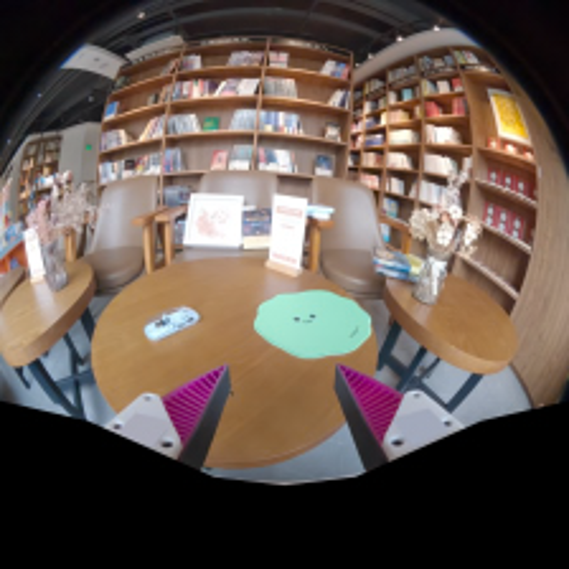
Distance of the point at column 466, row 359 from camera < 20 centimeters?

no

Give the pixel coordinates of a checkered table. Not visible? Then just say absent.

absent

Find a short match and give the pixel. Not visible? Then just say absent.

absent

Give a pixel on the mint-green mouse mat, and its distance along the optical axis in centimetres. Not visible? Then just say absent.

column 311, row 323, 44 centimeters

